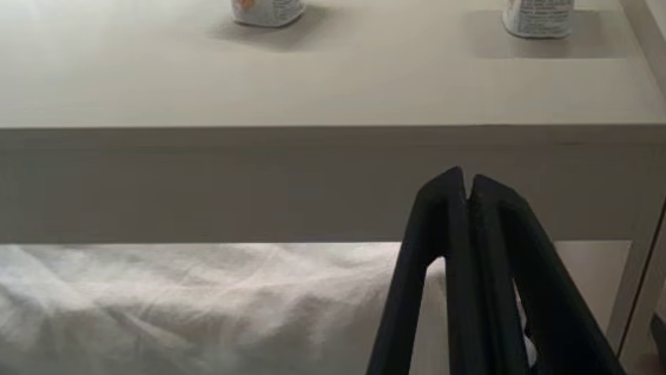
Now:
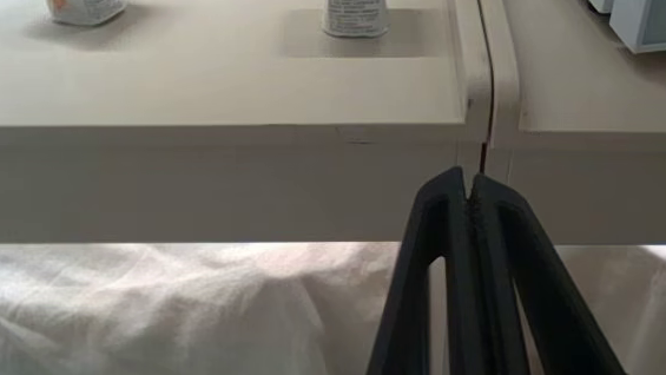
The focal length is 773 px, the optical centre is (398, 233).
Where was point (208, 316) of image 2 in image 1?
[341, 316]
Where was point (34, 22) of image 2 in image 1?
[218, 24]
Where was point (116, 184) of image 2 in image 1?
[319, 184]
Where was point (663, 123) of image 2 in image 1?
out of view
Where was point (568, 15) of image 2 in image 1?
out of view
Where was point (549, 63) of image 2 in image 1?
out of view
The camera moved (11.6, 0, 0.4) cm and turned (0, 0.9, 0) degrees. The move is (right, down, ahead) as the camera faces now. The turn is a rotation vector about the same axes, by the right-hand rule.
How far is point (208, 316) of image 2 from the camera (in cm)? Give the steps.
Match in image 1: (341, 316)
Lens distortion: small
With the camera's turn undone = (341, 316) rotated by (0, -0.9, 0) degrees = (329, 316)
Parallax in x = 329 - 208 = 121 px
Pixels from centre = 329 - 398 = -69 px
Depth = (focal length * move right - pixels from centre * move ahead) / parallax = (773 * 11.6 - (-69) * 0.4) / 121 = (8966.8 - (-27.6)) / 121 = 8994.4 / 121 = 74.3 cm
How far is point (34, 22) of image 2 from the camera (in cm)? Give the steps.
Match in image 1: (218, 24)
Lens distortion: small
With the camera's turn undone = (218, 24) rotated by (0, -0.9, 0) degrees = (205, 23)
Parallax in x = 205 - 34 = 171 px
Pixels from centre = 205 - 398 = -193 px
Depth = (focal length * move right - pixels from centre * move ahead) / parallax = (773 * 11.6 - (-193) * 0.4) / 171 = (8966.8 - (-77.2)) / 171 = 9044 / 171 = 52.9 cm
